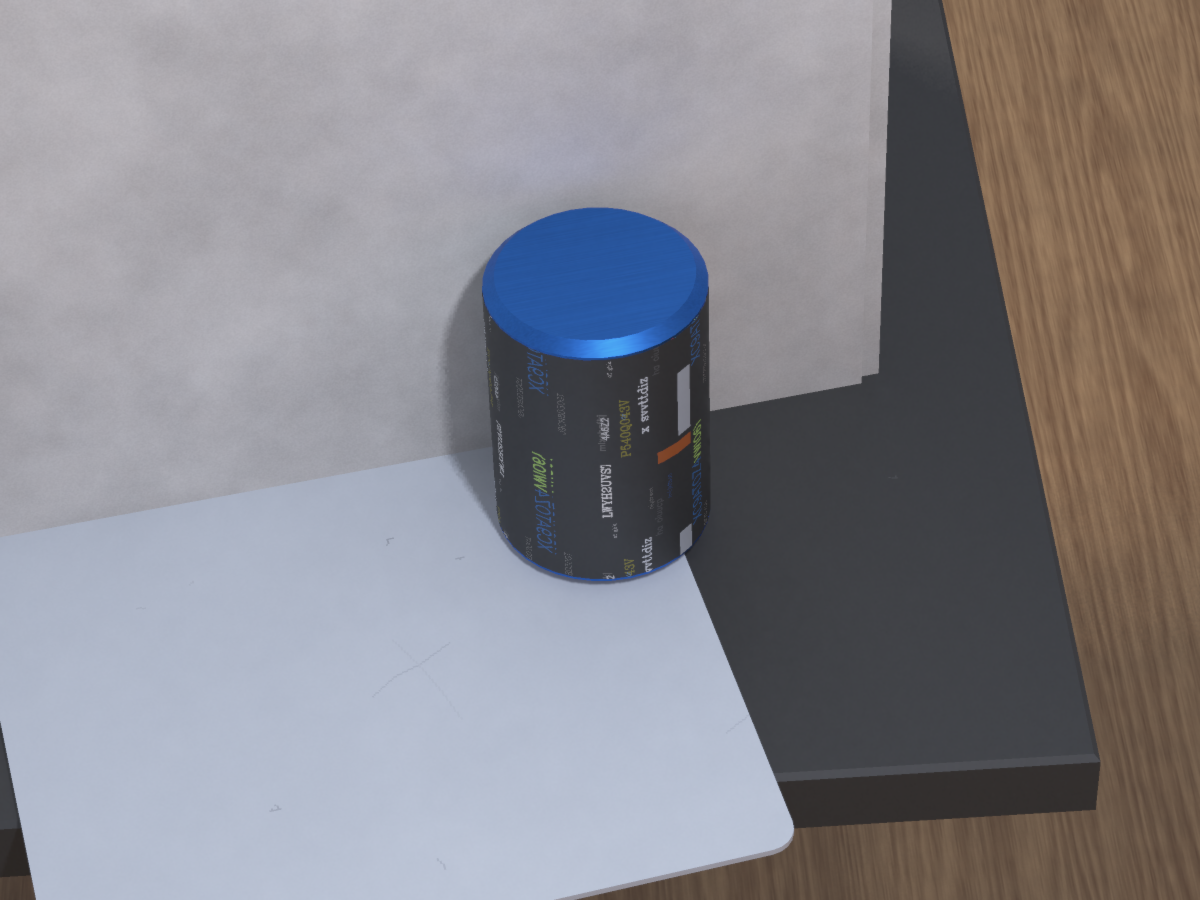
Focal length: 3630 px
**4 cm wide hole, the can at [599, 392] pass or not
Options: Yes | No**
No

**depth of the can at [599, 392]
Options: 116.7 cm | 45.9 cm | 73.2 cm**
116.7 cm

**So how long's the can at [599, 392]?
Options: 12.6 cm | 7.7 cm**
12.6 cm

